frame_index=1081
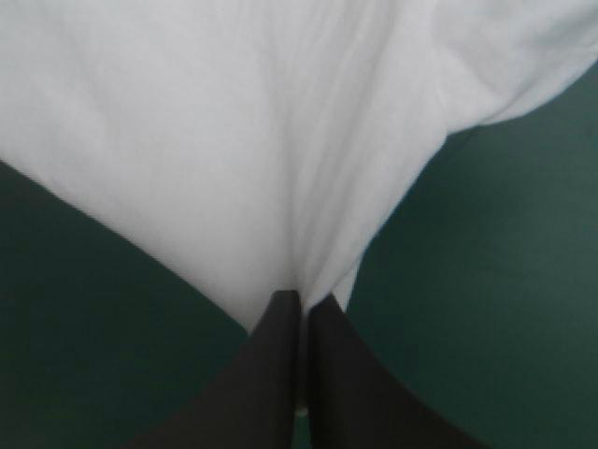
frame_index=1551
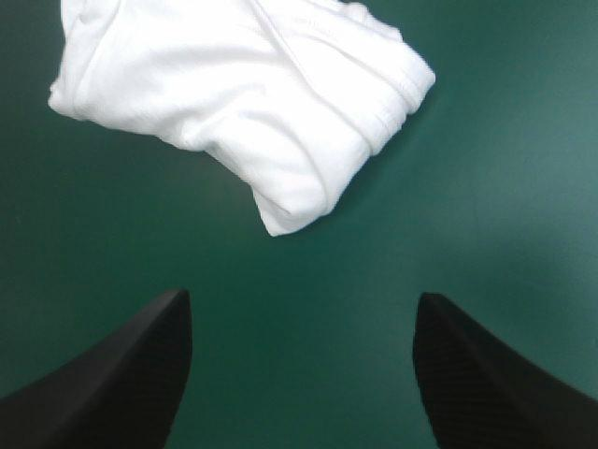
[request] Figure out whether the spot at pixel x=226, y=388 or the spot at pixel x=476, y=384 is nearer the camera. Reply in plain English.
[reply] Closer: the spot at pixel x=476, y=384
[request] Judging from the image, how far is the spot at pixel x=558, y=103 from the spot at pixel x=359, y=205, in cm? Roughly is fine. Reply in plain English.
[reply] Approximately 11 cm.
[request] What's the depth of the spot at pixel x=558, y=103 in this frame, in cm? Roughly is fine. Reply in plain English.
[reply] I'd say 22 cm.
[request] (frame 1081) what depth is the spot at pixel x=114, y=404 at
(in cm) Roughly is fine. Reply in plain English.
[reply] It's 24 cm away.
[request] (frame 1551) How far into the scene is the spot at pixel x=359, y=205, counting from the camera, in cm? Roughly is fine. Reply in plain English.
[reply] The spot at pixel x=359, y=205 sits about 26 cm away.
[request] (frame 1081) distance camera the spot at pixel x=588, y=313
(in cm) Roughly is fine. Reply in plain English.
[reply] Looks like 18 cm.
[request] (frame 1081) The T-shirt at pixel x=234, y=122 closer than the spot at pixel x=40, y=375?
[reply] yes
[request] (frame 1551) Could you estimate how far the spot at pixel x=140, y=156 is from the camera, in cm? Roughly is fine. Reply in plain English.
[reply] I'd estimate 33 cm.
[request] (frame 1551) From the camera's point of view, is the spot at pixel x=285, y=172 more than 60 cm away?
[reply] no
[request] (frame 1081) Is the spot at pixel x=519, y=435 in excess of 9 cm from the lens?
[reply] yes
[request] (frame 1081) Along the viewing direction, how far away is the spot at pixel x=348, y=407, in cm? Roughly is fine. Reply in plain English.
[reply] Depth: 7 cm.
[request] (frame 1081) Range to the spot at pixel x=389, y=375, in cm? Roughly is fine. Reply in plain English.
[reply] The depth is 8 cm.
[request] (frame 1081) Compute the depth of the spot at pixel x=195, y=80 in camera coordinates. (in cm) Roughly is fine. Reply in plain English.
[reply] Roughly 18 cm.
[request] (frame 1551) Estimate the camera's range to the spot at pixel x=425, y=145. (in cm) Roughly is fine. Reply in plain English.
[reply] It's roughly 25 cm from the lens.
